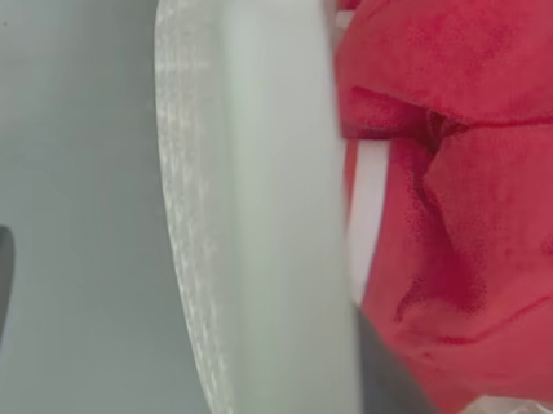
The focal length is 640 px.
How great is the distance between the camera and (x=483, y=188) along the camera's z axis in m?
0.195

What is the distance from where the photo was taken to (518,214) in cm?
19.2

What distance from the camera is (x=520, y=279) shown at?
0.622 feet

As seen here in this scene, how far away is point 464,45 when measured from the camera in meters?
0.205

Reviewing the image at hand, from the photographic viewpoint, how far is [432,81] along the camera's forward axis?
207mm
